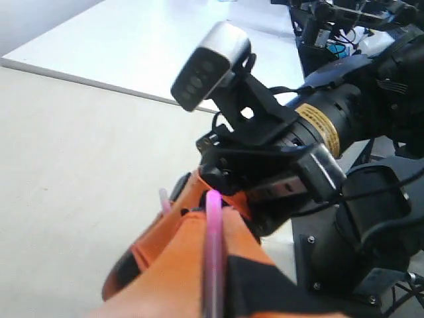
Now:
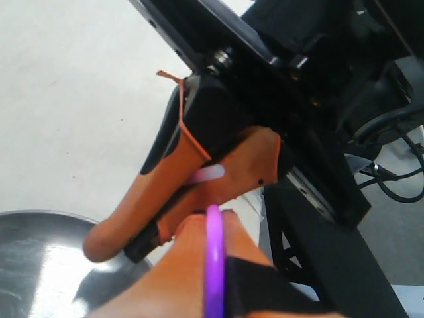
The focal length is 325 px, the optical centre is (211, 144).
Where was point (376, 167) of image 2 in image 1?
[413, 276]
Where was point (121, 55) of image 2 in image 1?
[151, 188]
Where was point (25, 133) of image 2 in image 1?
[68, 276]
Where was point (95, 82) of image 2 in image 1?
[129, 217]
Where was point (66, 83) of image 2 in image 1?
[104, 222]
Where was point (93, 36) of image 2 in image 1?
[127, 175]
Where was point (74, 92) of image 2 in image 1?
[111, 229]
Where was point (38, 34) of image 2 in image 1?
[82, 181]
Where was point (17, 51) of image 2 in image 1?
[64, 198]
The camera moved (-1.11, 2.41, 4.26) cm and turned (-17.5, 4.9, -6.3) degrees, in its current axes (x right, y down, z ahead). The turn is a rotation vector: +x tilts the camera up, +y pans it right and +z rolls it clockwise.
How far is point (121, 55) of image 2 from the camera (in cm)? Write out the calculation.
In image 1: (151, 188)
Lens distortion: small
Without the rotation = (151, 188) rotated by (17.5, -4.9, 6.3) degrees = (122, 79)
Disparity in y = 79 - 55 = 24 px
Pixels from centre = 79 - 144 = -65 px
Depth = (focal length · move down - pixels from centre · move ahead) / disparity = (325 · 2.41 - (-65) · 4.26) / 24 = (783.25 - (-276.9)) / 24 = 1060.15 / 24 = 44.2 cm
